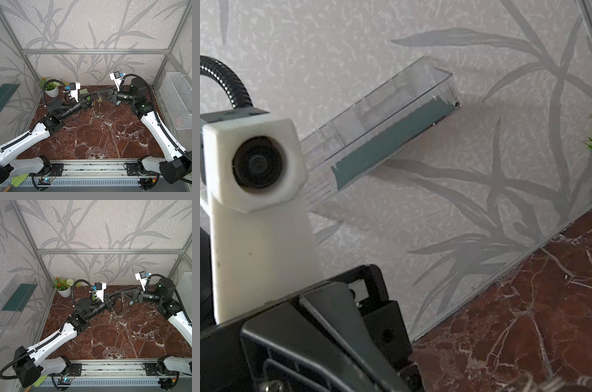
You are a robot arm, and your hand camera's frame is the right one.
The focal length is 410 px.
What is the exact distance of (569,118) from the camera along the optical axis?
814 millimetres

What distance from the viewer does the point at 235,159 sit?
6.09 inches

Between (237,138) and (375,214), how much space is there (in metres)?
0.643

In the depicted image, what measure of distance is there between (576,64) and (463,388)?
1.933 ft

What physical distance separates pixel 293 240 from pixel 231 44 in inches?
22.77

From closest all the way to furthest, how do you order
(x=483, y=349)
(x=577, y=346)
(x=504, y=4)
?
1. (x=577, y=346)
2. (x=483, y=349)
3. (x=504, y=4)

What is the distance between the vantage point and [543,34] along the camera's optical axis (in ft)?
2.474

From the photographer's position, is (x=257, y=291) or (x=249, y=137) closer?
(x=249, y=137)

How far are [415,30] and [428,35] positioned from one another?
25 millimetres

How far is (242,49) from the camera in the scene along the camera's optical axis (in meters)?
0.661

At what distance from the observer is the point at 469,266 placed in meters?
0.872

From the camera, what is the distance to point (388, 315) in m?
0.197

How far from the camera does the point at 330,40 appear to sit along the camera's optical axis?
0.684 metres

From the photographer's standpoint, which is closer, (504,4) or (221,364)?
(221,364)

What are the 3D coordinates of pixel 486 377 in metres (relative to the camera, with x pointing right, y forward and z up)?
(0.141, 0.631, -0.267)

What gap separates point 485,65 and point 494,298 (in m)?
0.402

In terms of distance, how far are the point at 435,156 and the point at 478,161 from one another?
8.9 centimetres

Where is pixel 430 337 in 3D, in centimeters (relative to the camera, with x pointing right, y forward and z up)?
(6.3, 76.9, -25.4)

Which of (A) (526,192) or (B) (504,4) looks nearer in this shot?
(B) (504,4)

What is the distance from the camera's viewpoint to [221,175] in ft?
0.499

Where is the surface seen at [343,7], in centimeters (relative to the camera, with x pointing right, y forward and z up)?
(-8.8, 67.3, 28.8)

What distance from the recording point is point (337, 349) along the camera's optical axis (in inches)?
5.26

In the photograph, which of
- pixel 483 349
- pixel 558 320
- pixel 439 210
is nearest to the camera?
pixel 558 320
